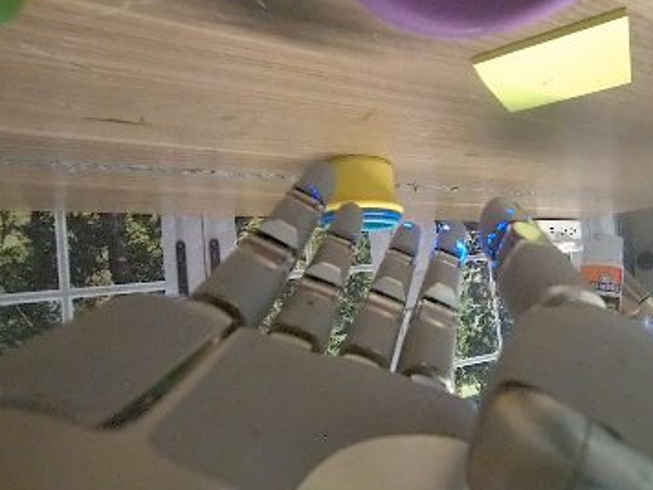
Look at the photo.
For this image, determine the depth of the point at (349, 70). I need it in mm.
238 mm

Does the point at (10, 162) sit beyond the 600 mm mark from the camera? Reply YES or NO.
NO

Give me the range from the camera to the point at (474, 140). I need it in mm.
344 mm

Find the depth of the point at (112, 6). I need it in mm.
198 mm

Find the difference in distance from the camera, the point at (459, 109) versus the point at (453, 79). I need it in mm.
42 mm

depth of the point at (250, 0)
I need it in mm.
186 mm

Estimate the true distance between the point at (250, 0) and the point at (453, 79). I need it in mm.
120 mm

